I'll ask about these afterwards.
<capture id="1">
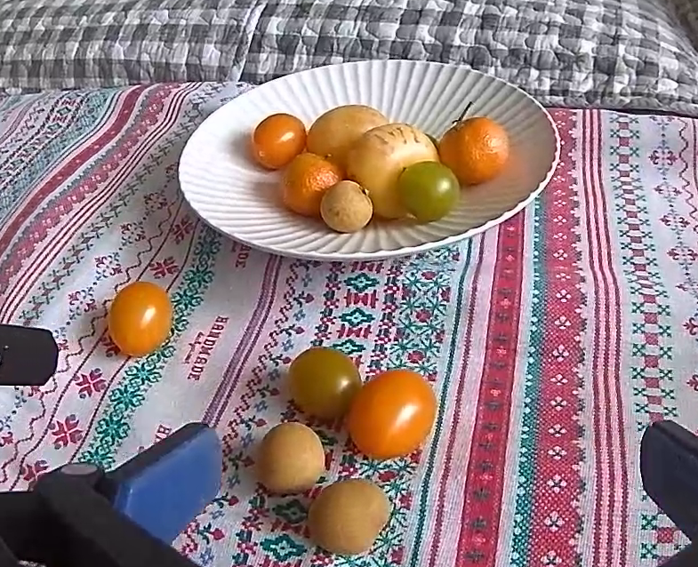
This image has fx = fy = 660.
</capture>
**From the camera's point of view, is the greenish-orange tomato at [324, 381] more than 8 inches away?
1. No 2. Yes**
2

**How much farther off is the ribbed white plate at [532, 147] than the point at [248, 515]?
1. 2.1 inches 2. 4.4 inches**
2

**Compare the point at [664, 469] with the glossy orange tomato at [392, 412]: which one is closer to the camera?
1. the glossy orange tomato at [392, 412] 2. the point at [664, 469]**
2

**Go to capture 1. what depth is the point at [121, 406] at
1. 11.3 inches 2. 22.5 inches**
1

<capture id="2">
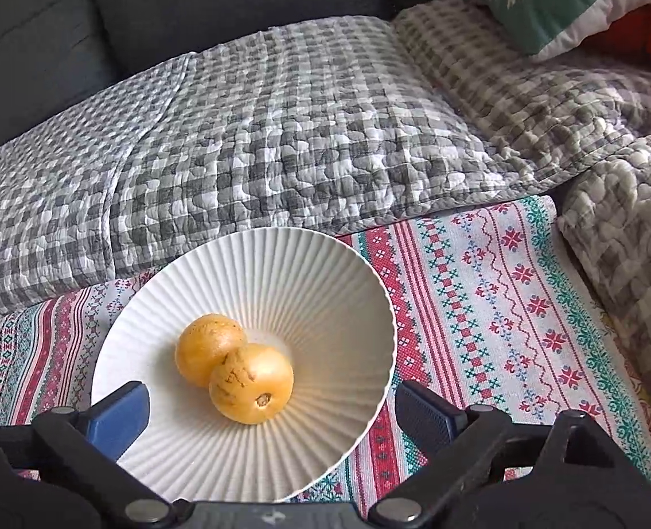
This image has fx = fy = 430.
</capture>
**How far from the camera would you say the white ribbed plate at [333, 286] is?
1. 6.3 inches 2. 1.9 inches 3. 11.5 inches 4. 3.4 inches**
3

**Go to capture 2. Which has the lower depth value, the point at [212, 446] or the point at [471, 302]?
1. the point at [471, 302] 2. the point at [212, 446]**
2

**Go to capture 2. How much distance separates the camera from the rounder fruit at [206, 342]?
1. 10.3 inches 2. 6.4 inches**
1

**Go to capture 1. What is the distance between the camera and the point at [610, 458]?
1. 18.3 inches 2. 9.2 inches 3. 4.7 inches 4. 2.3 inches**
2

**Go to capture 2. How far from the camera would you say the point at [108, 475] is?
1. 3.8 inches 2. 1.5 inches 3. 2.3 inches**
3

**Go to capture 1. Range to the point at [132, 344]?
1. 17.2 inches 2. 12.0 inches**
2

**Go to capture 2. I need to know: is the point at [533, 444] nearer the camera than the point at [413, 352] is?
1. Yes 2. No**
1

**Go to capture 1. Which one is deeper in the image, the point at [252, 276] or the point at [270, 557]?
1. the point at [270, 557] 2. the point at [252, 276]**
2

